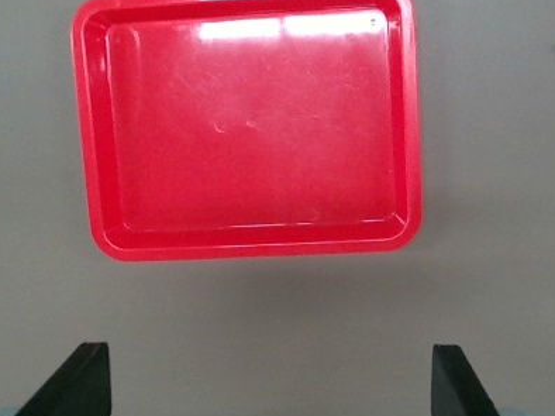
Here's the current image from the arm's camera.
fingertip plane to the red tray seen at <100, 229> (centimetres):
39.6
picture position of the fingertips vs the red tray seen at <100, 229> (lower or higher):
lower
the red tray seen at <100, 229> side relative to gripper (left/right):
left
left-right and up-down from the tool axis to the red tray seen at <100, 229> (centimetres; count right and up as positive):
-20.4, -5.5
